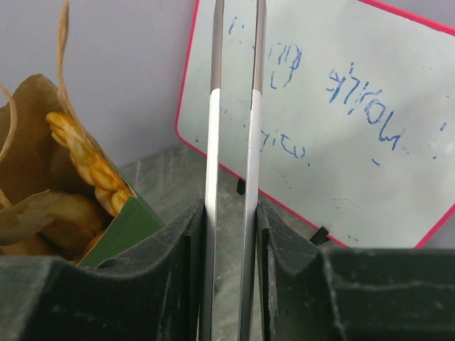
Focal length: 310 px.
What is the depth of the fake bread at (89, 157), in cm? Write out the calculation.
Physical size ≈ 2.9 cm
Edge pixels: (76, 168), (98, 152)
Apparent size = √((98 − 76)² + (168 − 152)²) = 27 px
Depth = focal length × physical size / apparent size = 310 × 2.9 / 27 = 33.3 cm
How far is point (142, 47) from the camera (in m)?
0.444
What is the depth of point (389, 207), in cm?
38.9
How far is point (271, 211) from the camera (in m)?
0.125
